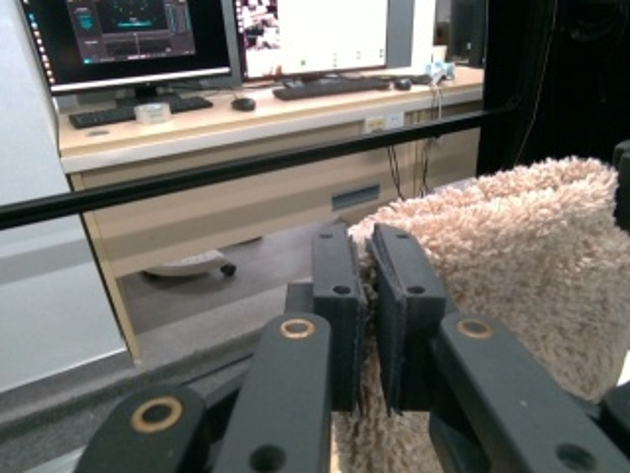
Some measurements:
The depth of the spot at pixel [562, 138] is 1.45 m.
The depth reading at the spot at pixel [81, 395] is 1.30 m.
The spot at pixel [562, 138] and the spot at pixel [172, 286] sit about 1.58 m from each other.
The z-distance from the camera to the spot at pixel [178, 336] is 1.52 m.
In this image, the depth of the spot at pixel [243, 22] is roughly 1.48 m.
